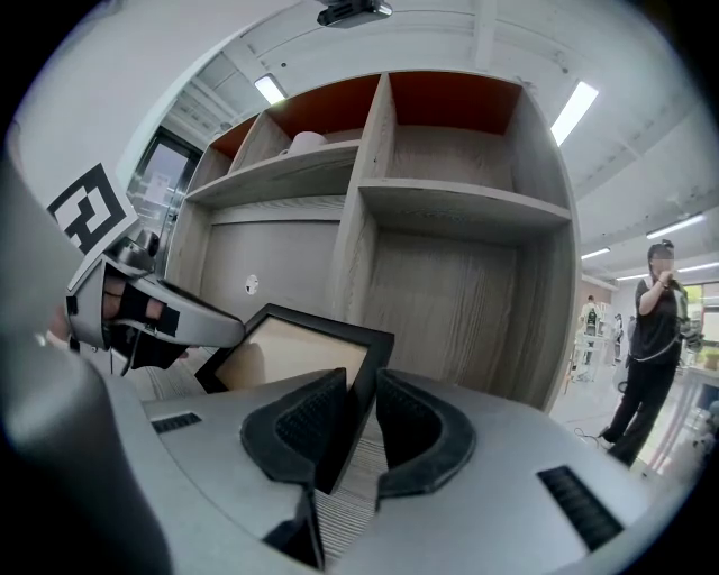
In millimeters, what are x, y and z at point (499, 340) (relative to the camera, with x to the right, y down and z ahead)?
(228, 91, 228)

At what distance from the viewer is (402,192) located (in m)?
0.168

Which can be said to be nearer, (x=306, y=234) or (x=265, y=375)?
(x=265, y=375)

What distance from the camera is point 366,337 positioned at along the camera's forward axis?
0.422 ft

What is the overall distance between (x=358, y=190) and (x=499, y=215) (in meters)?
0.166

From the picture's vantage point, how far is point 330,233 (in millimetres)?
333

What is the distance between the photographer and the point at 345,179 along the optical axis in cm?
25.8

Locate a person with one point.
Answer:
[653, 337]

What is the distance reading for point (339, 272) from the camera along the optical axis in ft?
0.568

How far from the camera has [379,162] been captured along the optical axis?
225 mm

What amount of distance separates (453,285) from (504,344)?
0.133 meters

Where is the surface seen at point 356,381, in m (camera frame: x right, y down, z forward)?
(-0.004, 0.069, 0.114)

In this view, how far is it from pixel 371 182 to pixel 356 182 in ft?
0.058

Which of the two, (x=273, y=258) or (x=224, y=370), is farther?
(x=273, y=258)

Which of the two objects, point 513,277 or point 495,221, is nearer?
point 495,221

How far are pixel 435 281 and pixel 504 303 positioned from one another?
12.6 centimetres

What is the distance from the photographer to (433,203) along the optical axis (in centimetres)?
17.7

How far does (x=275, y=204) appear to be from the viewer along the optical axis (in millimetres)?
365
